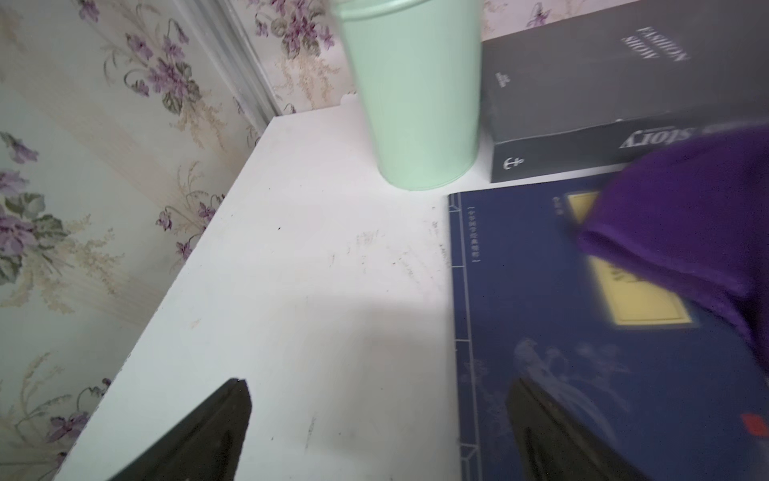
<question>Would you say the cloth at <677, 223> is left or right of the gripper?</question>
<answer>right</answer>
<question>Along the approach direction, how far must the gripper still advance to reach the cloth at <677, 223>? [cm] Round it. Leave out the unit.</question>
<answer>8</answer>
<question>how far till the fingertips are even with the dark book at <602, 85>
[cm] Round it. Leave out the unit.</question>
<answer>18</answer>
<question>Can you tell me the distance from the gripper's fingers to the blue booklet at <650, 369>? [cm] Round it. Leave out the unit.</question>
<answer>14</answer>
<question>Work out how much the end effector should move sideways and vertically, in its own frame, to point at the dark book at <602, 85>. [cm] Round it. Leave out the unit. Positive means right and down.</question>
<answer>(18, -9)</answer>
